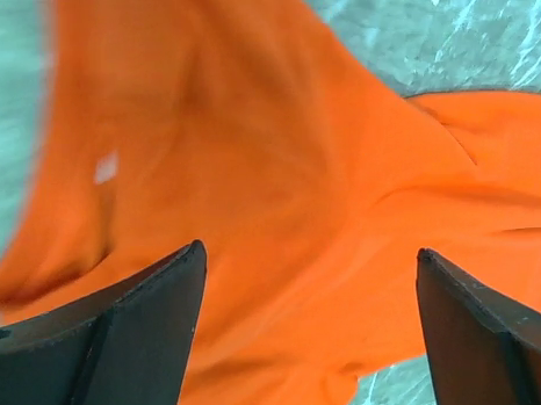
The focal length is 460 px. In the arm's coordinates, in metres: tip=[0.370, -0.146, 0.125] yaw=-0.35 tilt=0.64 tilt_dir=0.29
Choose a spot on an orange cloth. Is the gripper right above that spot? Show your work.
Orange cloth: pixel (255, 142)
Where the gripper would land: (210, 146)
Gap right in the picture ≈ 0.023 m
Gap up in the picture ≈ -0.001 m
Picture right, in the arm's axes = (cos(yaw), sin(yaw)) = (cos(-0.35), sin(-0.35)) = (0.939, -0.343)
Picture up, in the arm's axes = (-sin(yaw), cos(yaw)) = (0.343, 0.939)
Move = gap right * picture right + gap up * picture up = 0.023 * (0.939, -0.343) + (-0.001) * (0.343, 0.939) = (0.021, -0.009) m
New position = tip + move = (0.370, -0.146) + (0.021, -0.009) = (0.391, -0.155) m
Length of the move = sqrt(0.021^2 + (-0.009)^2) = 0.023 m
Lined up (within 0.02 m)? 0.023 >= 0.02, so no
